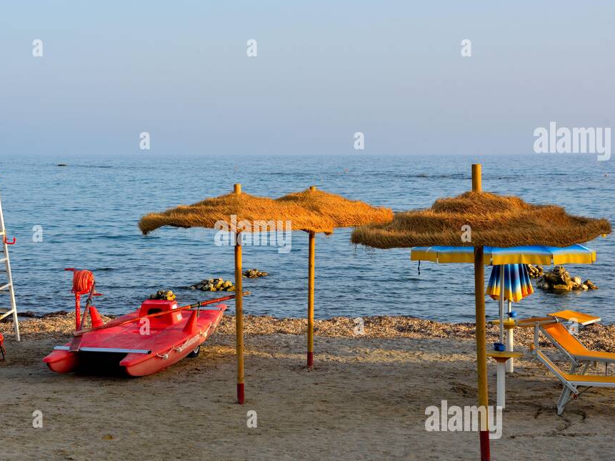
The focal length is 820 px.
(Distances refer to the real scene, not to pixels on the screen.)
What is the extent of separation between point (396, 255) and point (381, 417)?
24.4 metres

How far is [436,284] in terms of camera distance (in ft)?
88.9

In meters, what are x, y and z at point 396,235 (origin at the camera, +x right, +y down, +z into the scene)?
(0.84, 0.05, 7.84)

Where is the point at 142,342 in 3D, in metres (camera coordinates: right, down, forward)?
(-2.39, 1.63, 11.75)

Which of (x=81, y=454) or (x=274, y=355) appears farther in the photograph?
(x=274, y=355)

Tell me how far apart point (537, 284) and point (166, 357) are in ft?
52.5

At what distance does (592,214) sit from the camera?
5168cm

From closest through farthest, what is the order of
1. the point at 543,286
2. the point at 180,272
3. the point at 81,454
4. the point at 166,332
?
the point at 81,454
the point at 166,332
the point at 543,286
the point at 180,272

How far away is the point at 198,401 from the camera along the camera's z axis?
10.2m

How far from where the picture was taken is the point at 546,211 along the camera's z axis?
8033 millimetres

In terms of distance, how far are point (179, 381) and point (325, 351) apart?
2.82 m

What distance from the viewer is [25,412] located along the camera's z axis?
9493 millimetres

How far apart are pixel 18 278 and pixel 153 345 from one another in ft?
59.5

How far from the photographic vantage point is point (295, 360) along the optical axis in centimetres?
1265

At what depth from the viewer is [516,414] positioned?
9.77 m

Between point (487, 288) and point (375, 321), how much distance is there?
6.10 meters

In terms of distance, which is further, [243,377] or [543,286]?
[543,286]

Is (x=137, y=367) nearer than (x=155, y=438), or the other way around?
(x=155, y=438)

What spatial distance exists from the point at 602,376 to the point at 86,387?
6552 millimetres

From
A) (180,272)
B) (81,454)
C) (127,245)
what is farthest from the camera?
(127,245)

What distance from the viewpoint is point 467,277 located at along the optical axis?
28792mm

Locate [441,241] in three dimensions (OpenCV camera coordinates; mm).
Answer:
(1209, 103, 7541)

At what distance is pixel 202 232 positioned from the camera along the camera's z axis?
4519 cm
